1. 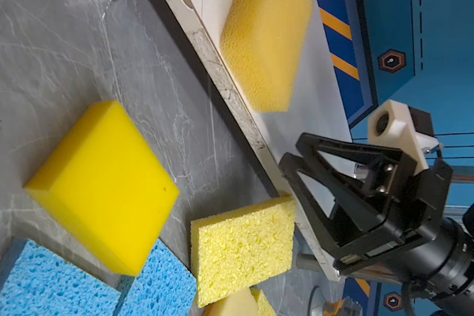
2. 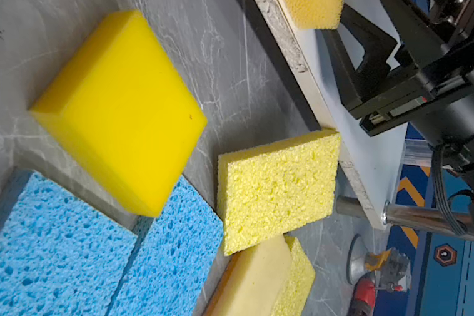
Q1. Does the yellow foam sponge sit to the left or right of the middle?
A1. left

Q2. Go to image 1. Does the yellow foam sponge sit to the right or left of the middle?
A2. left

